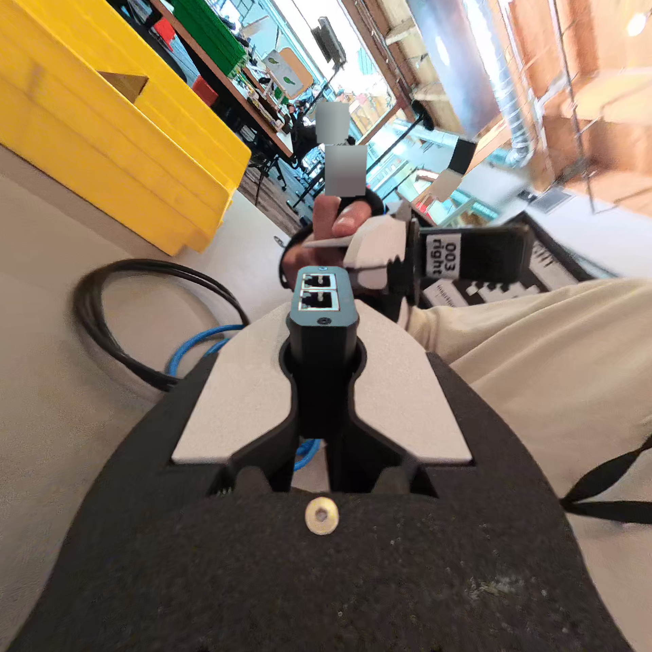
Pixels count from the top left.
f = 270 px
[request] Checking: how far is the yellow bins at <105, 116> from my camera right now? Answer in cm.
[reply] Somewhere near 20.8 cm.
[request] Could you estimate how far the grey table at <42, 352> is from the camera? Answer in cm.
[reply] Its depth is about 15.9 cm.
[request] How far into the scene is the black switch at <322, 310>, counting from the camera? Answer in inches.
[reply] Somewhere near 3.5 in.
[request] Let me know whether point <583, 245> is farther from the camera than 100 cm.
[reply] Yes.
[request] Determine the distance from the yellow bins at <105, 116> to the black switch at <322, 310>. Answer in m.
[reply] ~0.256 m
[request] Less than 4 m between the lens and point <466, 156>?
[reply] Yes.
